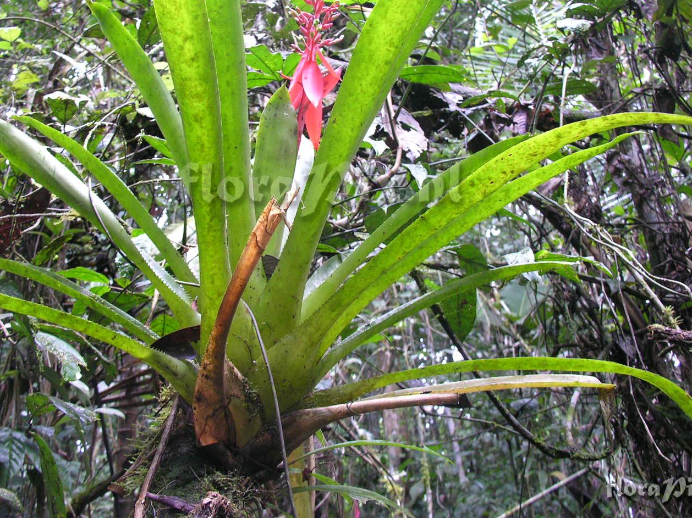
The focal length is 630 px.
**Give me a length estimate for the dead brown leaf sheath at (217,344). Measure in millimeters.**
about 239 mm

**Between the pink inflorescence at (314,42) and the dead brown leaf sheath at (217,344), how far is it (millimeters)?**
about 379 mm

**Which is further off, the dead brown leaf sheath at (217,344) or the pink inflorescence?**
the pink inflorescence

